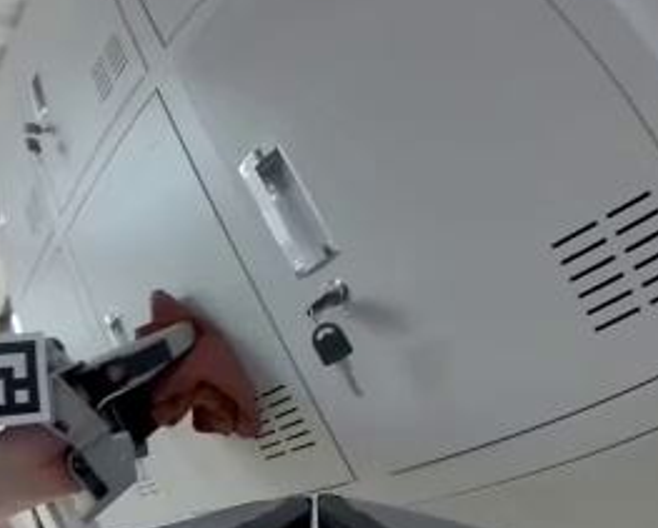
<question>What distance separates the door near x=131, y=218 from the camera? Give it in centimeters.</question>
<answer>38.7 cm</answer>
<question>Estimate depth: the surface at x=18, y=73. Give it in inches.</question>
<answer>21.6 in</answer>
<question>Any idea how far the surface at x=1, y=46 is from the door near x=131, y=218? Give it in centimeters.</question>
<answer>191.0 cm</answer>
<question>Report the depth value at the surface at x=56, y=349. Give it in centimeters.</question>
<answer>24.0 cm</answer>
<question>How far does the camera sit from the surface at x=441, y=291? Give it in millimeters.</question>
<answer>238 mm</answer>
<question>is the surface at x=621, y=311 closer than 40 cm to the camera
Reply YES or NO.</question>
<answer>YES</answer>
